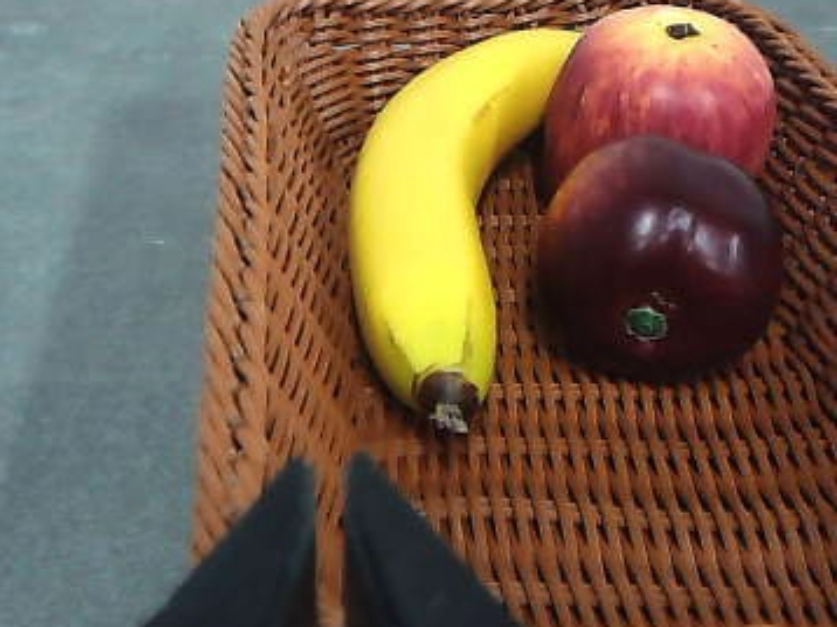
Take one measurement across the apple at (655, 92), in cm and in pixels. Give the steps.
Real size ≈ 6.7 cm
Opposite edges: (550, 99), (774, 85)
Size in the image = √((774 − 550)² + (99 − 85)²) = 224 px
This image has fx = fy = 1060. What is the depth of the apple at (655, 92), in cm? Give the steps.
Distance = focal length × real size / size in the image = 1060 × 6.7 / 224 = 31.7 cm
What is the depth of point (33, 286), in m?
0.347
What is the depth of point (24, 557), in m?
0.255
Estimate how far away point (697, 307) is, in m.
0.268
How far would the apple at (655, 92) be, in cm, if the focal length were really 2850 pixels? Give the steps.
Distance = focal length × real size / size in the image = 2850 × 6.7 / 224 = 85.2 cm
